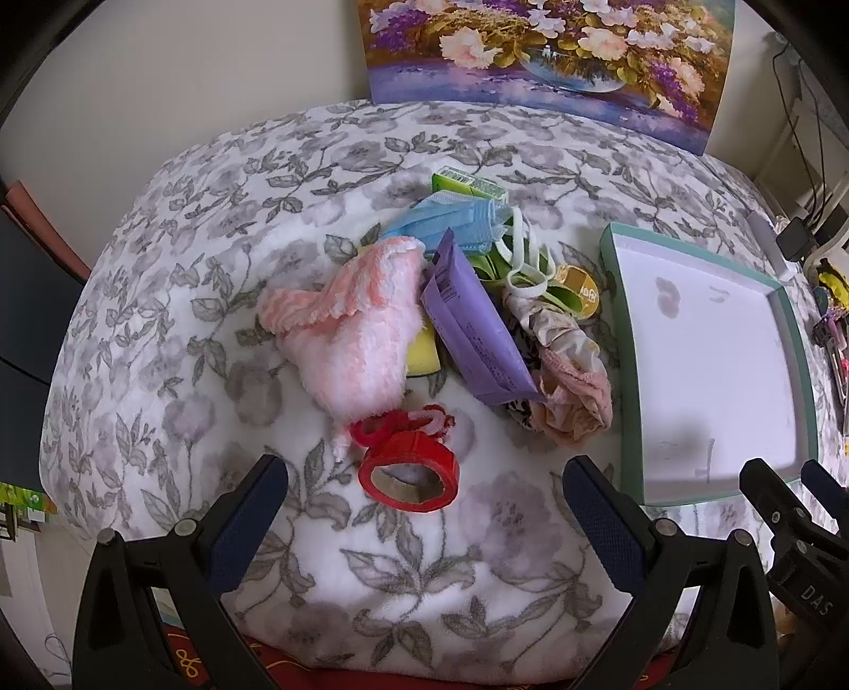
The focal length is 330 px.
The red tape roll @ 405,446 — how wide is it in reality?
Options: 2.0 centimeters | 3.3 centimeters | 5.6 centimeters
5.6 centimeters
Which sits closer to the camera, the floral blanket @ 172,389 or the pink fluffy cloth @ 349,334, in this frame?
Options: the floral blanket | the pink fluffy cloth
the pink fluffy cloth
